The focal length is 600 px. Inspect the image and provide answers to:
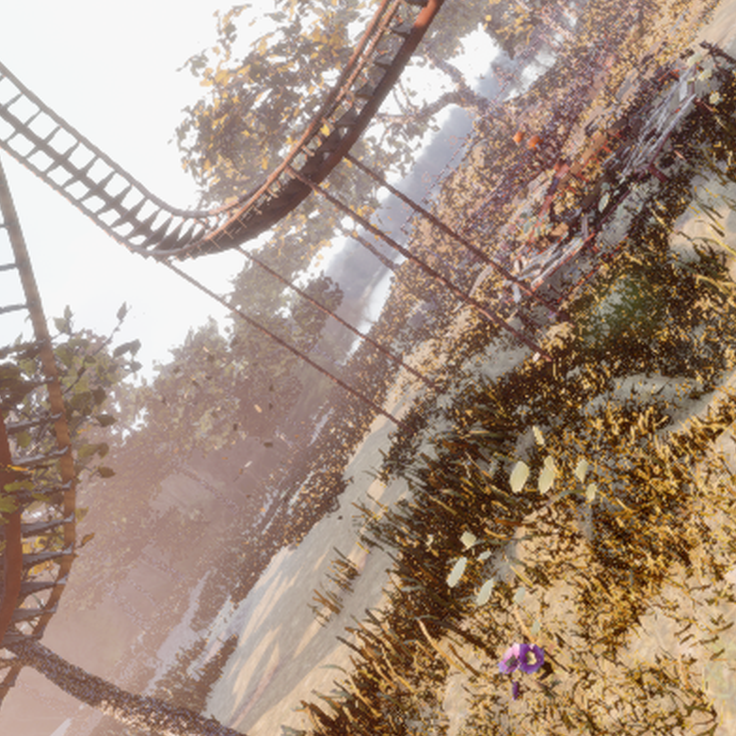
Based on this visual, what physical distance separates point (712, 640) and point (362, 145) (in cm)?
7456

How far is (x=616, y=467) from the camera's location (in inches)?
347

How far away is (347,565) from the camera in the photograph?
20.8 metres

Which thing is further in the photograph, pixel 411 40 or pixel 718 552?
pixel 411 40

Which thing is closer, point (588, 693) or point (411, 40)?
point (588, 693)

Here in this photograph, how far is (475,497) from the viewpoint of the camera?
14503 mm

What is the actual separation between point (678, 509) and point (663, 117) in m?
17.4

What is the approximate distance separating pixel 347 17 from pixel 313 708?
179ft

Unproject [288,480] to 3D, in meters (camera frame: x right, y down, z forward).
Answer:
(-6.35, 9.24, 53.61)

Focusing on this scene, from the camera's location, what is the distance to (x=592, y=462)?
400 inches

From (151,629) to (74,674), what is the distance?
72.6 meters

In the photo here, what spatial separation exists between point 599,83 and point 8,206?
46.1m

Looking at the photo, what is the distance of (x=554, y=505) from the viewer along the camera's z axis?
996cm

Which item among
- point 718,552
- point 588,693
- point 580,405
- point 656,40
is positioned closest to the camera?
point 718,552

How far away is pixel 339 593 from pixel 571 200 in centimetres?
1904

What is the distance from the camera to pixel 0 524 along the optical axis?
14.7 metres

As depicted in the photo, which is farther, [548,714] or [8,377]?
[8,377]

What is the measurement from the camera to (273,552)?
37.0m

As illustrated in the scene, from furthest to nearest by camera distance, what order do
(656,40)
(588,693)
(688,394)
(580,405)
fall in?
(656,40)
(580,405)
(688,394)
(588,693)

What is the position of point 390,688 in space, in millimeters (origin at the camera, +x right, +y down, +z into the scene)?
(538, 6152, 12562)

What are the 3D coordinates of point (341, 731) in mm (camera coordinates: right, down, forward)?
(-391, 6735, 12307)

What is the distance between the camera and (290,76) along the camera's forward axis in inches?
1868

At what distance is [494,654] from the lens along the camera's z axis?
32.7 ft
